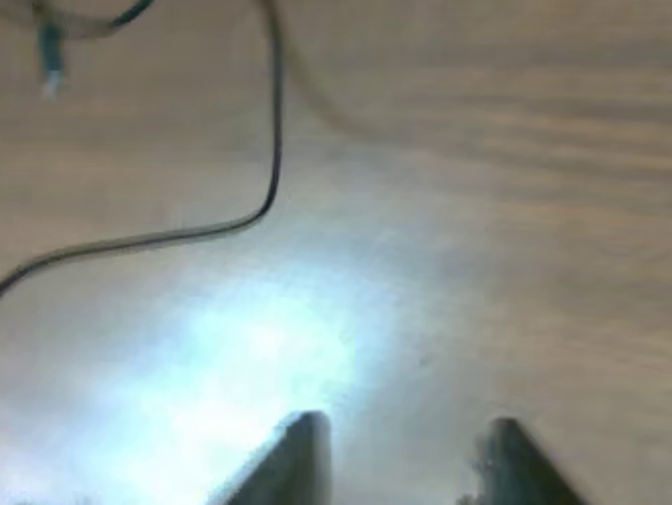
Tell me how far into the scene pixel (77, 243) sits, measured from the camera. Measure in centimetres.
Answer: 44.8
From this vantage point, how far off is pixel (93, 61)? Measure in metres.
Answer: 0.391
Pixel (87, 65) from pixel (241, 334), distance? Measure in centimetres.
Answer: 18.1
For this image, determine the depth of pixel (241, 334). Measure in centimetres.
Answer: 37.8
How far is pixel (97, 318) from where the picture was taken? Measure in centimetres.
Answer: 45.6
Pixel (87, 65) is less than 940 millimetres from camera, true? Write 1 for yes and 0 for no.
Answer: 1
